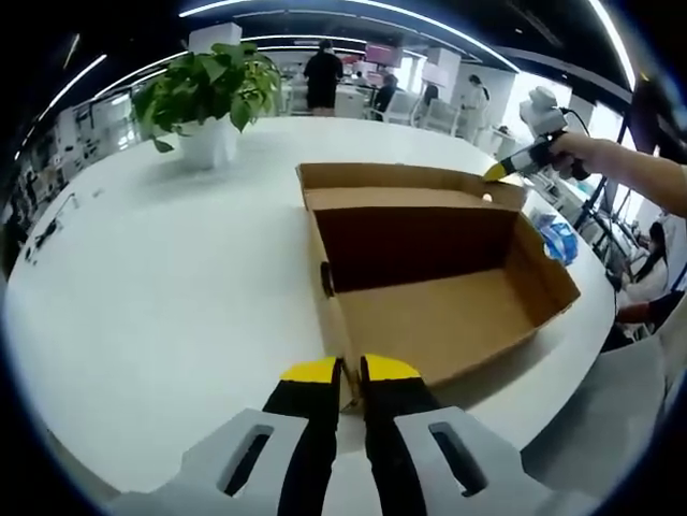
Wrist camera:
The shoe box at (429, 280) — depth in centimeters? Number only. 26.4
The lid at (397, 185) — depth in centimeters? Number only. 35.5
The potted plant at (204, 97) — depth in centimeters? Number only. 27.5
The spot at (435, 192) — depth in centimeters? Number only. 34.4
